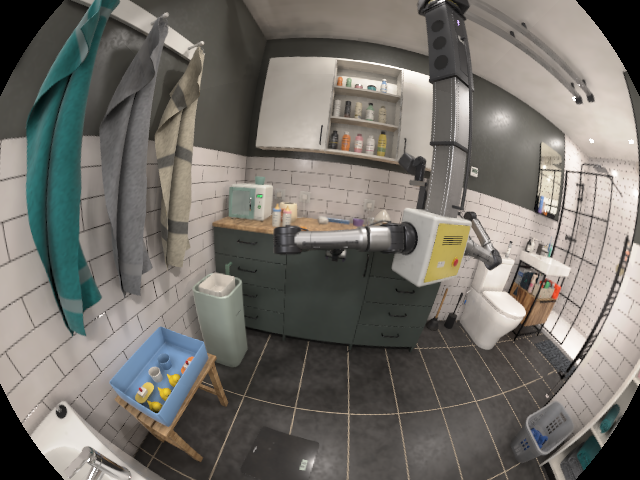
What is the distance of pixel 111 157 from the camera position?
0.373 m

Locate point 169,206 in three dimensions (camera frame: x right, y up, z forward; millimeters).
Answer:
(-619, 138, 709)

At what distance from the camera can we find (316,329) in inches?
53.71

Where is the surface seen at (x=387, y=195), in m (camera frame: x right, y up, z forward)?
(0.519, 0.342, 1.545)

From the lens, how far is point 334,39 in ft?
3.949

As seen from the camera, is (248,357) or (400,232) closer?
(400,232)

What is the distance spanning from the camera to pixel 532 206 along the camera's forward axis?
1.394 metres

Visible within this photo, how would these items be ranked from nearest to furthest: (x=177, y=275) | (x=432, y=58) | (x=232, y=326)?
(x=432, y=58) → (x=177, y=275) → (x=232, y=326)

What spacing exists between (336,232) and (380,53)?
5.424 ft

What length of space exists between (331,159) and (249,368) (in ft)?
5.180

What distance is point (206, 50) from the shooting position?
0.678 m

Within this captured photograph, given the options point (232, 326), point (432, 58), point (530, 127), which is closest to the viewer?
point (432, 58)

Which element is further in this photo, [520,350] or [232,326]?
[520,350]

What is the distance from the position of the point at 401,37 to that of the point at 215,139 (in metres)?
1.601

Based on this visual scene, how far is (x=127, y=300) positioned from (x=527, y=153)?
10.312 ft

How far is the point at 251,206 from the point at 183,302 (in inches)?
28.37

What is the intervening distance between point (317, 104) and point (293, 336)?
1685 millimetres

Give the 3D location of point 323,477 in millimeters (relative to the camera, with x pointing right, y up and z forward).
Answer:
(16, -1066, 511)

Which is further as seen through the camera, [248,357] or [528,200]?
[528,200]

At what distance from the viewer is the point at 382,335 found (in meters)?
1.307

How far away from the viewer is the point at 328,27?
1050mm

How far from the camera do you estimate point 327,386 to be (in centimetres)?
108.3

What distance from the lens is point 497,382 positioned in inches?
37.07
